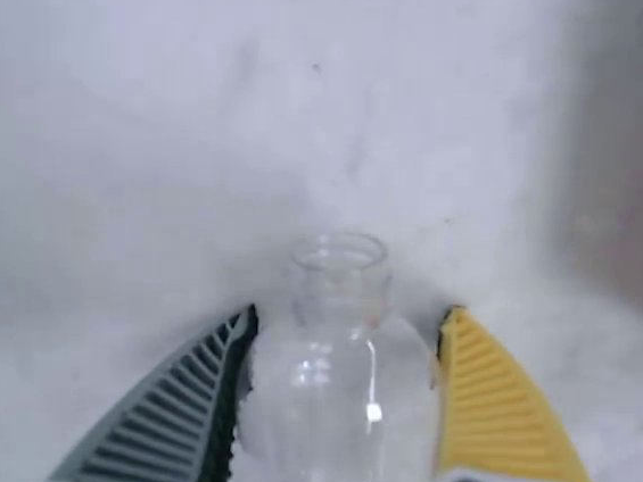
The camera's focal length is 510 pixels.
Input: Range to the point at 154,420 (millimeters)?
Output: 109 mm
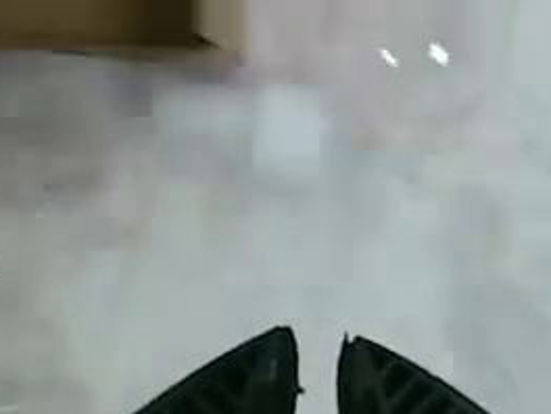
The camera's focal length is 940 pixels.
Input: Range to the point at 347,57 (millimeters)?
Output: 228 mm
